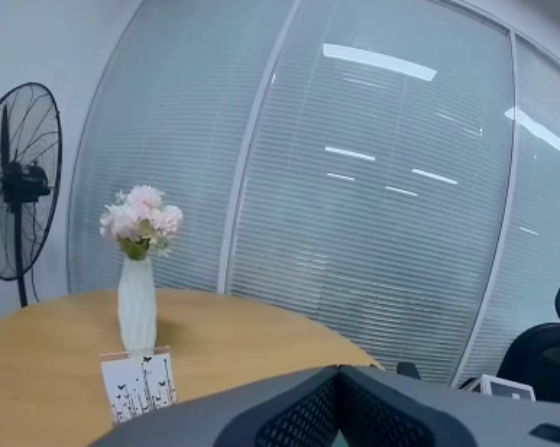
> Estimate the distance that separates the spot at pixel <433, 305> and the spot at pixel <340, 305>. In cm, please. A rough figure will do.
My estimate is 38 cm.
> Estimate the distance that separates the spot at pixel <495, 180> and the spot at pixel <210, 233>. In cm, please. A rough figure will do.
My estimate is 119 cm.
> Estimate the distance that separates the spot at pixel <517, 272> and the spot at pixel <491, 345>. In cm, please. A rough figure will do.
My estimate is 37 cm.
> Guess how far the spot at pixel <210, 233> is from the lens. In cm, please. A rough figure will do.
88 cm or so.
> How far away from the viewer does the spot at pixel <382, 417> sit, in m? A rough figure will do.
That's 0.05 m.
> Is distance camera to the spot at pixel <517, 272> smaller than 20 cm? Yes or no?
No
